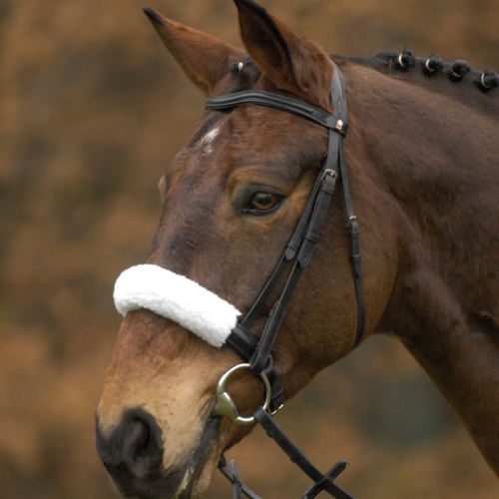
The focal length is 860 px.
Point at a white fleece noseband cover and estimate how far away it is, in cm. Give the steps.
Position in the image: (176, 301)
Opposite edges: (118, 277), (235, 325)
Size in the image = √((235 − 118)² + (325 − 277)²) = 126 px
Physical size ≈ 17.1 cm
Distance from the camera = focal length × physical size ÷ size in the image = 860 × 17.1 ÷ 126 = 116.7 cm
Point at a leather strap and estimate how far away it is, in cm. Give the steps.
Position in the image: (275, 104)
Opposite edges: (211, 97), (343, 124)
Size in the image = √((343 − 211)² + (124 − 97)²) = 135 px
Physical size ≈ 19.9 cm
Distance from the camera = focal length × physical size ÷ size in the image = 860 × 19.9 ÷ 135 = 126.8 cm
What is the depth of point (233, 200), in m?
1.203
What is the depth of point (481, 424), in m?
1.373
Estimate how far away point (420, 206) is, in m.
1.327
